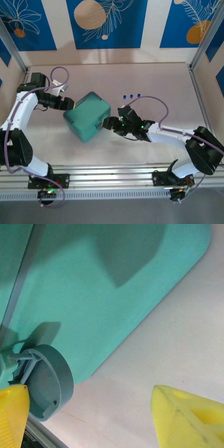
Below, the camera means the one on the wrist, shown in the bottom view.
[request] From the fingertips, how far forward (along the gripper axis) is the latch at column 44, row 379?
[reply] 13 millimetres
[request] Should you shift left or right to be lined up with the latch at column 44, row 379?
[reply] left
